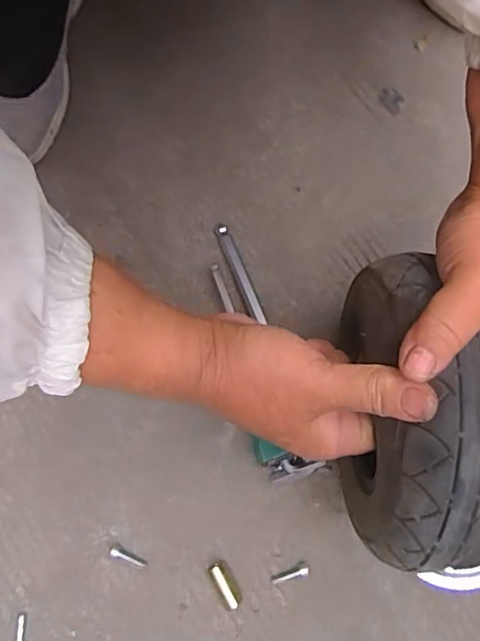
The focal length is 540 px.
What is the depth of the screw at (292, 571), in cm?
39.0
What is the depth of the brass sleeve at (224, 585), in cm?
38.8
